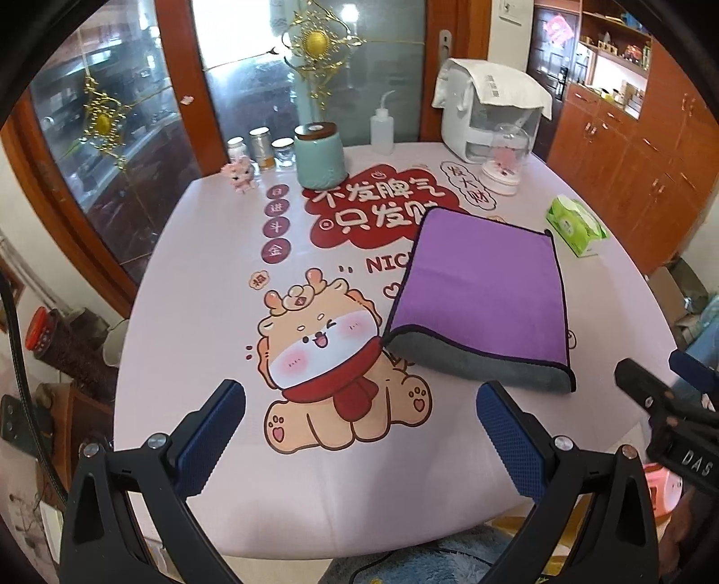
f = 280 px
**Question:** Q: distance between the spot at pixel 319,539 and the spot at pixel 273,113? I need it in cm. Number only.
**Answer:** 90.3

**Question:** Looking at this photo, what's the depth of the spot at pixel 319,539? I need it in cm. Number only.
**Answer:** 22.5

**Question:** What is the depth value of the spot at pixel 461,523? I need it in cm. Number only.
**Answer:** 22.6

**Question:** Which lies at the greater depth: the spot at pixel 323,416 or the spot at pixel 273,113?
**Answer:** spot at pixel 273,113

